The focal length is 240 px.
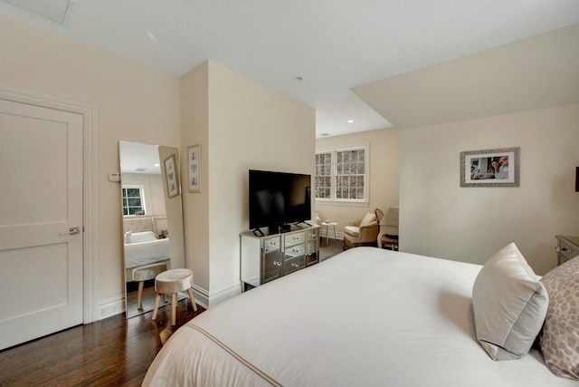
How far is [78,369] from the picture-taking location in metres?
1.72

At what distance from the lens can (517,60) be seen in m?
2.45

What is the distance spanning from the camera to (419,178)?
3883mm

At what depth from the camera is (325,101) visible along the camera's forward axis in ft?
12.6

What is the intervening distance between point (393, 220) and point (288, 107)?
2885 millimetres

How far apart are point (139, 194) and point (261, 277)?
168 centimetres

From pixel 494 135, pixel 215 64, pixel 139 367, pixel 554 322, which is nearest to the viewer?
pixel 554 322

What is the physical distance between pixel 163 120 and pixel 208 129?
705mm

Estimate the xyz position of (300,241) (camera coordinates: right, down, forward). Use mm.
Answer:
(163, 693, 3422)

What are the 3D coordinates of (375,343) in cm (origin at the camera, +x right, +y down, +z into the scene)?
(35, 61, 96)

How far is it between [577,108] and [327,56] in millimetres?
3005

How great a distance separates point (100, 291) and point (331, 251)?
3.87m

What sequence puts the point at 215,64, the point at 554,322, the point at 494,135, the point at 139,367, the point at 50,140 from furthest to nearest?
the point at 494,135 > the point at 215,64 > the point at 50,140 > the point at 139,367 > the point at 554,322

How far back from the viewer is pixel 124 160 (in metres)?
2.53

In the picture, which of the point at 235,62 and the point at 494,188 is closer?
the point at 235,62

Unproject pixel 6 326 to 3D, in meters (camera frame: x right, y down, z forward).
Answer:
(-2.30, 1.08, 1.93)

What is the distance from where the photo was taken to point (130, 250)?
255cm

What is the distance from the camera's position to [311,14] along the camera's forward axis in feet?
6.39

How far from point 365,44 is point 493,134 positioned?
2.37m

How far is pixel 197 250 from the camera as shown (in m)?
2.78

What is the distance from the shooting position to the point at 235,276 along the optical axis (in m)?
2.90

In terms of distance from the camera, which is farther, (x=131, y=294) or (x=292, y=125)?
(x=292, y=125)
